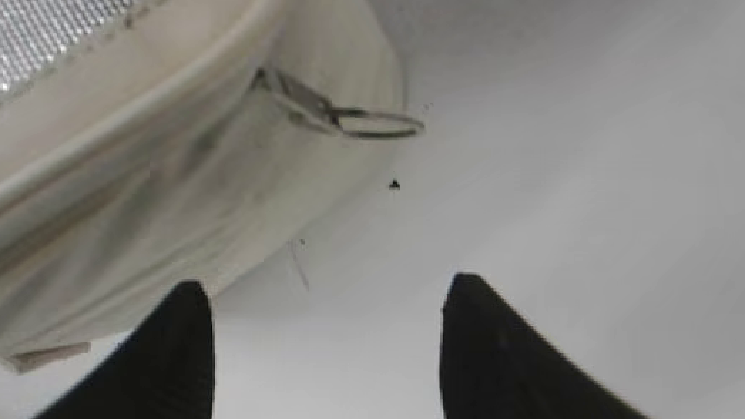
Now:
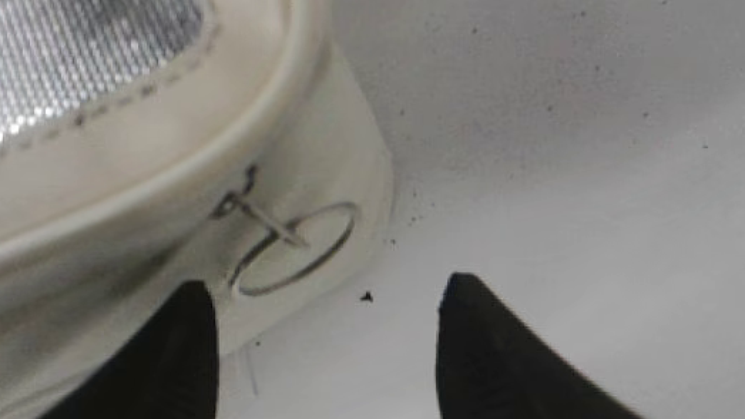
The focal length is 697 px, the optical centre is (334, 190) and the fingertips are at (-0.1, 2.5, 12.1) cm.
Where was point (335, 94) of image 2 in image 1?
out of view
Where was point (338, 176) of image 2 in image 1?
[353, 68]
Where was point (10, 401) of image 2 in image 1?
[110, 287]
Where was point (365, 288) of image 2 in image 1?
[392, 176]
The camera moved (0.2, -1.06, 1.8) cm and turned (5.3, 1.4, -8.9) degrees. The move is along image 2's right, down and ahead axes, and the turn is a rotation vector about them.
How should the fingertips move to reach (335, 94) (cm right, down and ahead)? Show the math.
Match in image 1: out of view, so can't triangulate
Depth: about 12.9 cm
Right of the camera = (x - centre x) * depth / focal length = (335 - 334) * 12.9 / 697 = 0.0 cm
Down from the camera = (y - centre y) * depth / focal length = (94 - 190) * 12.9 / 697 = -1.8 cm
Offset = (right, down, depth) - fingertips = (0.0, -1.8, 12.9) - (-0.1, 2.5, 12.1) = (0.1, -4.3, 0.8) cm
Between the fingers? no
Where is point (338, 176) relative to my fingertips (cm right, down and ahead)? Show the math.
Match in image 1: (353, 68)
Lens distortion: small
Corrected for the turn = (353, 68) rotated by (-5.3, -1.4, 8.9) degrees = (349, 136)
Shift in y = 136 - 176 = -40 px
Pixels from centre = 136 - 190 = -54 px
Depth = (focal length * move down - pixels from centre * move ahead) / shift = (697 * (-1.06) - (-54) * 1.8) / (-40) = (-738.82 - (-97.2)) / (-40) = -641.62 / (-40) = 16.0 cm
Right of the camera = (x - centre x) * depth / focal length = (338 - 334) * 16.0 / 697 = 0.1 cm
Down from the camera = (y - centre y) * depth / focal length = (176 - 190) * 16.0 / 697 = -0.3 cm
Offset = (right, down, depth) - fingertips = (0.1, -0.3, 16.0) - (-0.1, 2.5, 12.1) = (0.2, -2.8, 3.9) cm
Between the fingers? no
